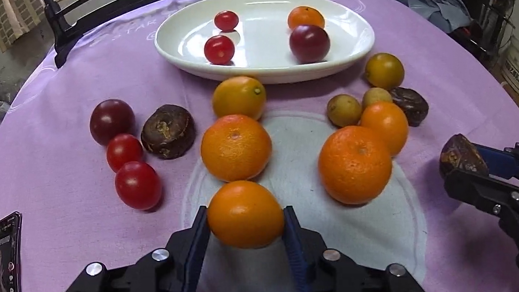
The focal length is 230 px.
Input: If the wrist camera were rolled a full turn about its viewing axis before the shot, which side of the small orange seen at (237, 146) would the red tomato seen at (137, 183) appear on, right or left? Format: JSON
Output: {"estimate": "left"}
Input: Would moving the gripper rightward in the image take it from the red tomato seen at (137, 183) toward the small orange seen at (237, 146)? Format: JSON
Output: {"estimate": "yes"}
